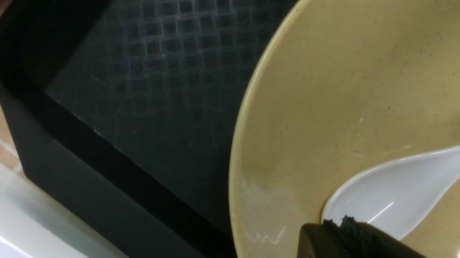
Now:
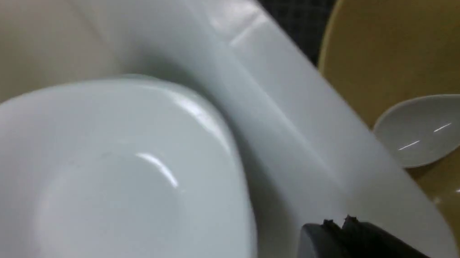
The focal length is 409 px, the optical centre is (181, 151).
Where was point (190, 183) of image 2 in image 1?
out of view
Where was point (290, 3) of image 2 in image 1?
[208, 61]
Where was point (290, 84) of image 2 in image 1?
out of view
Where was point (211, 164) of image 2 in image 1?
out of view
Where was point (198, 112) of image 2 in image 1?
out of view
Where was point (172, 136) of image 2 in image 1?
out of view
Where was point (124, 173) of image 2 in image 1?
out of view
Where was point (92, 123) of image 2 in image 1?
out of view
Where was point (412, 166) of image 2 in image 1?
hidden
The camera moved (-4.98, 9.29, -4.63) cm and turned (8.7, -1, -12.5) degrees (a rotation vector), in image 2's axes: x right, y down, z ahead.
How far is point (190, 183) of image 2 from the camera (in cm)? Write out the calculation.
Same point in image 1: out of view, so can't triangulate
Depth by eye ≈ 18.3 cm
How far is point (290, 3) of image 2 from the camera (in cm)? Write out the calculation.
Same point in image 1: (208, 61)
Lens distortion: small
Corrected for the turn = (208, 61) rotated by (-8.7, 1, 12.5) degrees = (226, 132)
Shift in y = 132 - 3 = 129 px
Pixels from centre = 132 - 151 = -19 px
Depth = (focal length × move down - pixels from centre × move ahead) / shift = (409 × 9.29 - (-19) × (-4.63)) / 129 = (3799.61 - 87.97) / 129 = 3711.64 / 129 = 28.8 cm
